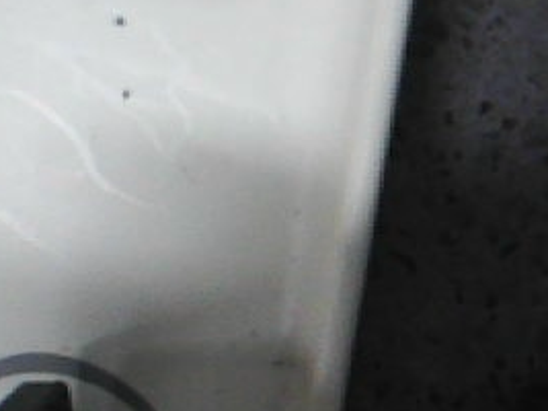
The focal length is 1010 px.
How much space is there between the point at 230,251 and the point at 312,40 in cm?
2.8

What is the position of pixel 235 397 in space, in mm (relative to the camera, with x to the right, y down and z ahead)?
(-5, 24, 128)

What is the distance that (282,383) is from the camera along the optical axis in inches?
4.94

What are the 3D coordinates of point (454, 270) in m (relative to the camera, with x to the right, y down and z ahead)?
(0.021, 0.008, 0.119)

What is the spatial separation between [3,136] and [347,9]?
0.05 m

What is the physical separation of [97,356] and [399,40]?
56mm

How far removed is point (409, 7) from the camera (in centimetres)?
11.2

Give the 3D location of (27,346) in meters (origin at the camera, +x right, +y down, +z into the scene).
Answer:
(-0.032, 0.018, 0.132)

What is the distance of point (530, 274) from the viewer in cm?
11.8

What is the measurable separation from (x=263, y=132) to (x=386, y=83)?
0.053 feet

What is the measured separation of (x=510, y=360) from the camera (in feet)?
0.40

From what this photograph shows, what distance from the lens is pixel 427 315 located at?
0.397 ft

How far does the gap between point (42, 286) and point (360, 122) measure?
4.7 centimetres

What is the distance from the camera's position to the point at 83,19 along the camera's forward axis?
0.398 feet

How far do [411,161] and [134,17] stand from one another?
0.04 metres

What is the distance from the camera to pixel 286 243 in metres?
0.12

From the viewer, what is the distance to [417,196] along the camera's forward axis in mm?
118

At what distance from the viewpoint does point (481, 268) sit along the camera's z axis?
0.12 metres
